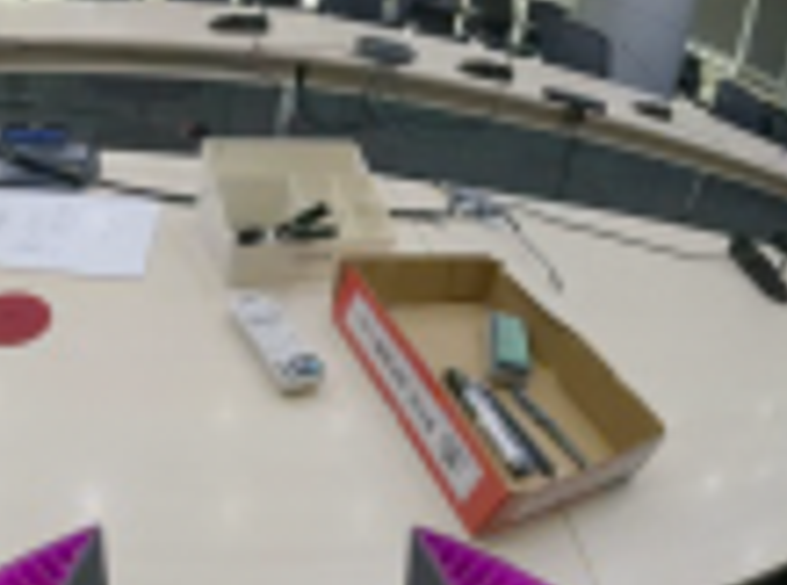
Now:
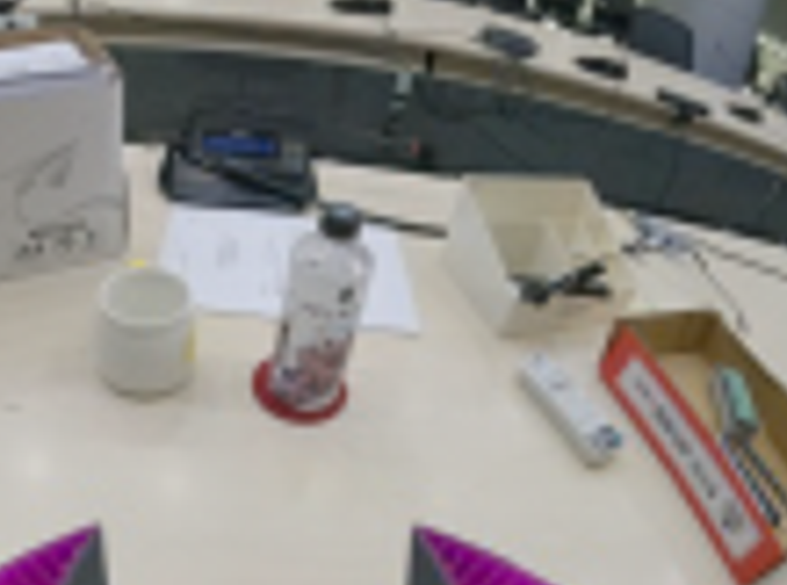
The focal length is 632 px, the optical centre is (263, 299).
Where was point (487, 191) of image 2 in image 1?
[229, 151]
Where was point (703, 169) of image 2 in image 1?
[607, 169]
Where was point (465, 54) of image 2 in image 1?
[336, 64]
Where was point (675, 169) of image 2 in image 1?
[572, 170]
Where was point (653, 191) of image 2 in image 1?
[551, 194]
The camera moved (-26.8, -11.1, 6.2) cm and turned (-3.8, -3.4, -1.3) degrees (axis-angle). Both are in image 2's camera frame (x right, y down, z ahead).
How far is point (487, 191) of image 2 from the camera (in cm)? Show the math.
In image 1: (229, 151)
Lens distortion: too large to triangulate
Estimated depth ≈ 74.2 cm
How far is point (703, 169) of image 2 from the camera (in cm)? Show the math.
In image 1: (607, 169)
Lens distortion: too large to triangulate
Estimated depth ≈ 212.8 cm
